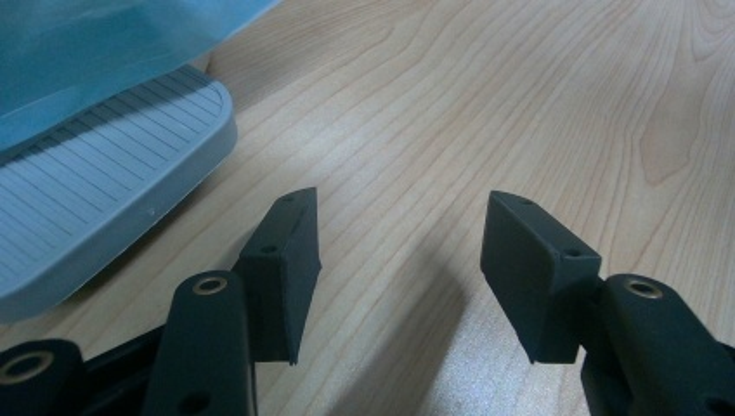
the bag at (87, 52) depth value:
6.2cm.
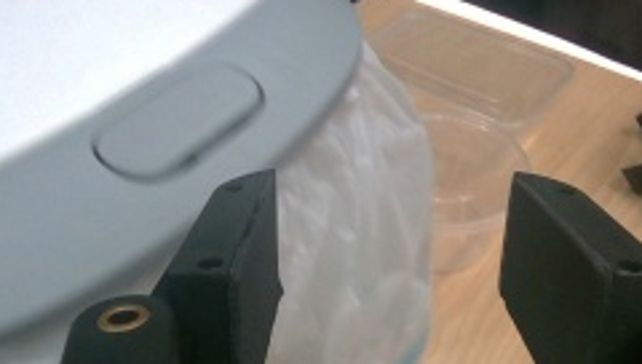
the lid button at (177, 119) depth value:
13.3cm.
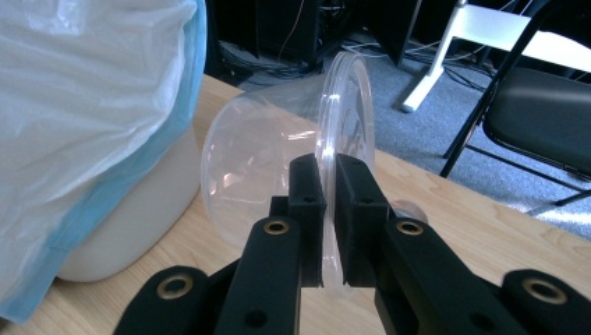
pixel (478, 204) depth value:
35.2cm.
